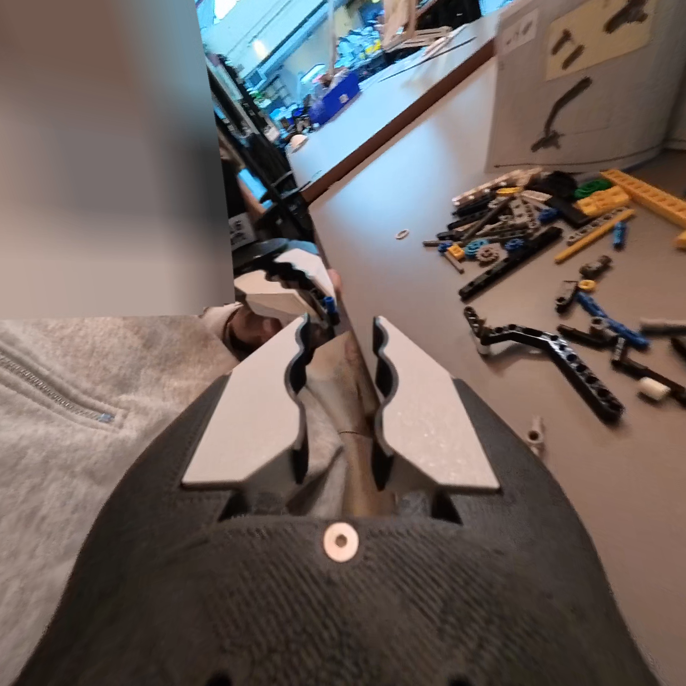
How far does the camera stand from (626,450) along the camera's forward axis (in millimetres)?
128

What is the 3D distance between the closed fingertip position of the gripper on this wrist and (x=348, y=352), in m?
0.20

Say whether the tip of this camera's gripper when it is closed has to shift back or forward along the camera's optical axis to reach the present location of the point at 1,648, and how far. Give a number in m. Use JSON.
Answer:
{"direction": "back", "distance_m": 0.051}

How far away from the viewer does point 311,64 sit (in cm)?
471.4

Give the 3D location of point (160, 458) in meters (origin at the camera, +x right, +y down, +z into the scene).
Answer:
(-0.043, 0.027, 0.068)

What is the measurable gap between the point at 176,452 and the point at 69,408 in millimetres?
143

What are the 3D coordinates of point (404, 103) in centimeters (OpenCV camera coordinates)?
(15.8, -61.8, 74.4)

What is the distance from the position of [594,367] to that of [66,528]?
10.67 inches

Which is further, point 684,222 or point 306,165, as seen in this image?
point 306,165

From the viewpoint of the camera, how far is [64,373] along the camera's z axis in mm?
165

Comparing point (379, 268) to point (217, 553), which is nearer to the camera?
point (217, 553)

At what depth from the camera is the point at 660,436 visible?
0.409 ft

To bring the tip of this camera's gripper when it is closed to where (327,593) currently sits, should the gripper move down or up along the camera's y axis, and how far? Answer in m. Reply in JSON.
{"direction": "down", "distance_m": 0.053}

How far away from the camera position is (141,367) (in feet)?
0.68

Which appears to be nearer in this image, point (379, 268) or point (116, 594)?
point (116, 594)

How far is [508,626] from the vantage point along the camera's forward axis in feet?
0.14

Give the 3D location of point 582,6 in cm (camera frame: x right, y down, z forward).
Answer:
(16.9, -23.7, 20.3)

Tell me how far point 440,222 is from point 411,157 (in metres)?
0.29

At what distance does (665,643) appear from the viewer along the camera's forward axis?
0.309 feet

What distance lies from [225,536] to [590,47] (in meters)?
0.35

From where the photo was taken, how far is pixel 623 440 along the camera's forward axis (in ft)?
0.43

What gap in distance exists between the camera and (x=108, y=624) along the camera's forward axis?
4.1 cm

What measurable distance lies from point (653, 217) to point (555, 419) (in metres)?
0.16

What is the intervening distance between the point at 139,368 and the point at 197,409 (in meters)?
0.16

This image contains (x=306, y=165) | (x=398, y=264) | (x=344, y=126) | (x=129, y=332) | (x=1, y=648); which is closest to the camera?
(x=1, y=648)

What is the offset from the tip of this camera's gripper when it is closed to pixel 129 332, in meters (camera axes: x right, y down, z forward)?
(-0.159, 0.006, 0.061)

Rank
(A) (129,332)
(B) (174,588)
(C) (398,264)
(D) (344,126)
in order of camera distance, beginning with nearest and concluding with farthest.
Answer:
1. (B) (174,588)
2. (A) (129,332)
3. (C) (398,264)
4. (D) (344,126)
